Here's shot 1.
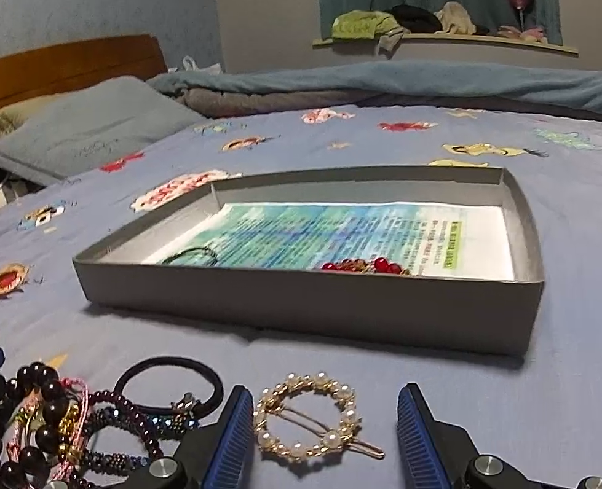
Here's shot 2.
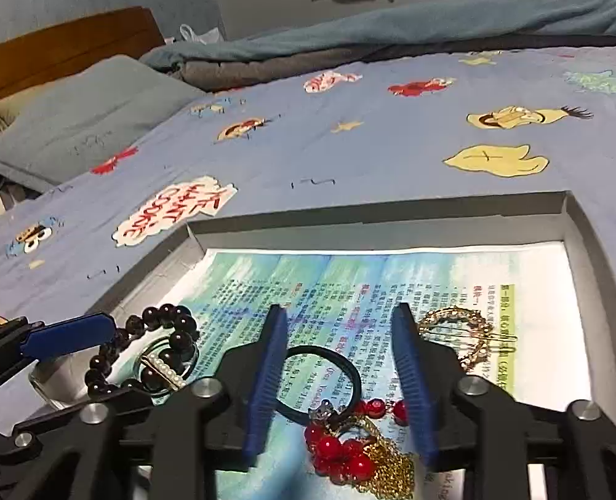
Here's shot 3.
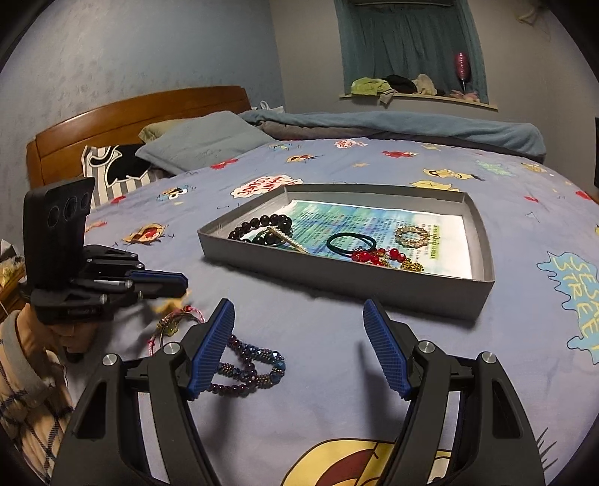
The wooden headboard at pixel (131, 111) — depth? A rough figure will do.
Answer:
Roughly 3 ft
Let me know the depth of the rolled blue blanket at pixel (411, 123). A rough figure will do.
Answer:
Roughly 3 ft
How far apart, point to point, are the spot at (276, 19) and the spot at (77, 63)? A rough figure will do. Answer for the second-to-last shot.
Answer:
Roughly 4 ft
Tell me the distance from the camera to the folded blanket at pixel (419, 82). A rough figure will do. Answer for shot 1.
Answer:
Roughly 4 ft
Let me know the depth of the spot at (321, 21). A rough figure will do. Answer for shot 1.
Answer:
Roughly 7 ft
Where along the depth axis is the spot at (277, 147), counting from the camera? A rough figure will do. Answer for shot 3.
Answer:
Roughly 3 ft
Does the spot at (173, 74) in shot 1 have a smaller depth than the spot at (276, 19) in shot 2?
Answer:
Yes
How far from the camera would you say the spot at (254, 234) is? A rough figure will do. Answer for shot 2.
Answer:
Roughly 1 ft
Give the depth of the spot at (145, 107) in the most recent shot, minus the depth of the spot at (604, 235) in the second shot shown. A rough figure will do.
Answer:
3 ft
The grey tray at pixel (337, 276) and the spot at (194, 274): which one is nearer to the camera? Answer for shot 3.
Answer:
The grey tray at pixel (337, 276)
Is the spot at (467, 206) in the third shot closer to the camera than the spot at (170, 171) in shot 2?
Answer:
Yes
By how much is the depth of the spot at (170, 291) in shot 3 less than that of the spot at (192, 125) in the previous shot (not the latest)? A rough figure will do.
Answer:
2 ft
